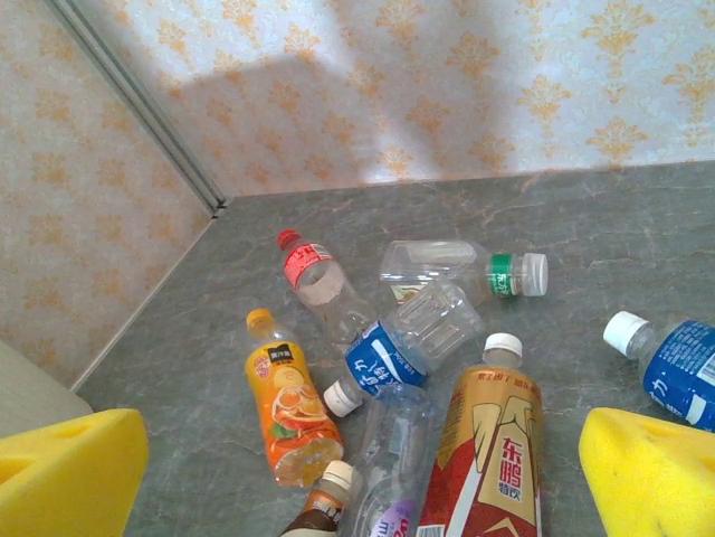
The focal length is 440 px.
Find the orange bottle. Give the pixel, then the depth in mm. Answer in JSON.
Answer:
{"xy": [288, 408], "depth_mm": 376}

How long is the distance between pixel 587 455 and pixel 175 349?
1.923 feet

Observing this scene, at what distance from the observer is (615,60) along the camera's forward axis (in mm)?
437

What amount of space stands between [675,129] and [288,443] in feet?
1.639

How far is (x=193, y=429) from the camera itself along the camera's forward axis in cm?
48.1

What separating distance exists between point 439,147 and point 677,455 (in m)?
0.563

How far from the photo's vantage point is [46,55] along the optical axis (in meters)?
0.646

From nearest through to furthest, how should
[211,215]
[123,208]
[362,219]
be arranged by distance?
[362,219]
[123,208]
[211,215]

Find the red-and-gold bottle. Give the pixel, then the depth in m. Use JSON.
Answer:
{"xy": [492, 449], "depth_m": 0.287}

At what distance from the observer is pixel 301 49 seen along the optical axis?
573 millimetres

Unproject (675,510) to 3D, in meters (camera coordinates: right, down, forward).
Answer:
(0.049, 0.039, 0.068)

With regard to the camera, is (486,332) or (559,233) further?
(559,233)

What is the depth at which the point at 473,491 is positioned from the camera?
270 millimetres

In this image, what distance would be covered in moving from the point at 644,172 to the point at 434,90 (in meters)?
0.261

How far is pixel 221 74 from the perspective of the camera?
2.165ft

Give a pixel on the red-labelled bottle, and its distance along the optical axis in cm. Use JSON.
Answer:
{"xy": [304, 270], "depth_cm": 50.1}

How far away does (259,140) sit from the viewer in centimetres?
73.2

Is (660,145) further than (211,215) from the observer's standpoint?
No

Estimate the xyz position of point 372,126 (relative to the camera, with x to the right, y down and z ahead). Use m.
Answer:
(0.015, -0.195, 0.618)

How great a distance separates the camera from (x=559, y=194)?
0.518 metres
